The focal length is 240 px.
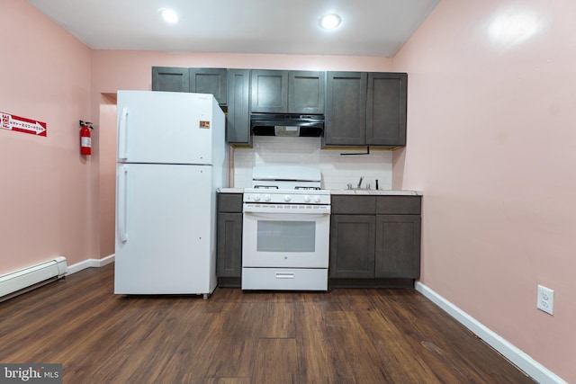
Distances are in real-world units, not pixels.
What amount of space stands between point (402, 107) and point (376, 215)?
124 centimetres

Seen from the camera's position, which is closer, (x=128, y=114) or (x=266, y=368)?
(x=266, y=368)

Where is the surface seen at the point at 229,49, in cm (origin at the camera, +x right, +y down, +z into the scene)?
(-67, -164, 273)

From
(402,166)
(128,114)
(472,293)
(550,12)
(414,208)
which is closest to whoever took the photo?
(550,12)

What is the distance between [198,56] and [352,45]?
5.82ft

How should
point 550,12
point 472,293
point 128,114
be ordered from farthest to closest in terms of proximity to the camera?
point 128,114, point 472,293, point 550,12

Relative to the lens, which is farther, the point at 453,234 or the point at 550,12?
the point at 453,234

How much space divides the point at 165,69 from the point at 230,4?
98 cm

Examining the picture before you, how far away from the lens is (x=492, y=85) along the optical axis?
4.83 feet

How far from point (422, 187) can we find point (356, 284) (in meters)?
1.13

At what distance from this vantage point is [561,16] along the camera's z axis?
3.62ft

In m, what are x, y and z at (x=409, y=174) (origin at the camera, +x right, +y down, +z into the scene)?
(1.29, -0.18, 2.50)

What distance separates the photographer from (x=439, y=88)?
200 cm

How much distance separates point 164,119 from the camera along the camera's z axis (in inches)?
76.4

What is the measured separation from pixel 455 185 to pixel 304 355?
5.21 feet

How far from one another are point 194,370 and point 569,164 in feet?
6.69

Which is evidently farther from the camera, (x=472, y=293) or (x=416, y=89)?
(x=416, y=89)

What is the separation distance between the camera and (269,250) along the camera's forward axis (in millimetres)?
2184

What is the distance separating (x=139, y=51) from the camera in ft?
9.06

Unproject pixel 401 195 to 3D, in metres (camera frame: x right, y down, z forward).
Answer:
(1.09, 0.03, 2.26)

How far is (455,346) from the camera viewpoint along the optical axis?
1425 mm

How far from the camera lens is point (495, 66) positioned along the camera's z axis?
1455 millimetres

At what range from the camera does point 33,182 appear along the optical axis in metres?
2.13
